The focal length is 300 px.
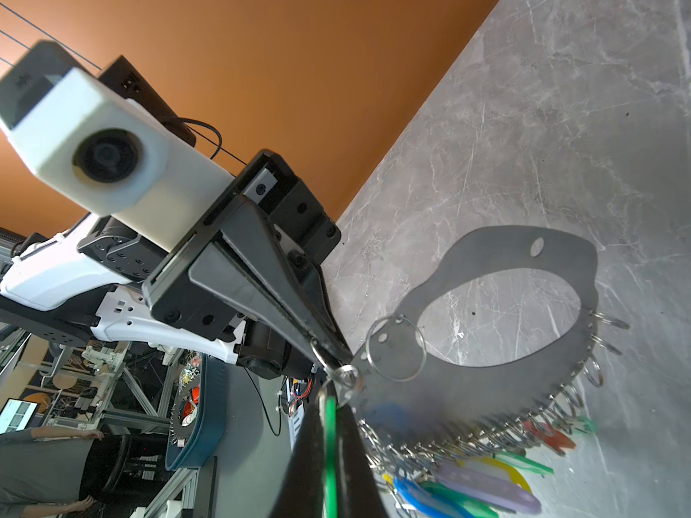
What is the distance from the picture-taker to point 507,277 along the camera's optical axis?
1.116 ft

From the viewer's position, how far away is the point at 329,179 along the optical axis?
0.697 metres

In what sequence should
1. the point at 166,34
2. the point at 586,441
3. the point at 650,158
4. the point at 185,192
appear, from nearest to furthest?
the point at 185,192 → the point at 586,441 → the point at 650,158 → the point at 166,34

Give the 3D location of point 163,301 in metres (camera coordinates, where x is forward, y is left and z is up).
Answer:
(0.138, 0.087, -0.019)

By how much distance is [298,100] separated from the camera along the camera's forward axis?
1.941 ft

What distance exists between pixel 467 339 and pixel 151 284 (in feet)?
1.036

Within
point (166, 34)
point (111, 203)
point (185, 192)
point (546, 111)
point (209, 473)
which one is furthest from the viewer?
point (209, 473)

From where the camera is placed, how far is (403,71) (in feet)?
2.022

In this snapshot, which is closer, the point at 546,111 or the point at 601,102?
the point at 601,102

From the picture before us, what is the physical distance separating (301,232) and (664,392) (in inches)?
10.79

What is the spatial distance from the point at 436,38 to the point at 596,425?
64.6 centimetres

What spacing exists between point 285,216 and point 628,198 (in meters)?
0.314

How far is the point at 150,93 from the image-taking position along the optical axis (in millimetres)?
172

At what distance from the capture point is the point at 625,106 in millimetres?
318

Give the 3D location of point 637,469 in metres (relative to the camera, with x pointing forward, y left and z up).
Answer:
(0.222, -0.199, -0.134)

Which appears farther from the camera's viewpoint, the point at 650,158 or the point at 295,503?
the point at 650,158

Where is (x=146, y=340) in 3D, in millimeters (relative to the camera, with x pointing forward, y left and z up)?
(408, 282, -106)

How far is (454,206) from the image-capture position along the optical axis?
0.439 meters

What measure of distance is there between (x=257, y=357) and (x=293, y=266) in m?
0.316

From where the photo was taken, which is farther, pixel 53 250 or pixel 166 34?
pixel 166 34

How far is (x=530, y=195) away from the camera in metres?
0.358

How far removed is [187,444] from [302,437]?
73.1 centimetres

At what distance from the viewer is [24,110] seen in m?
0.083
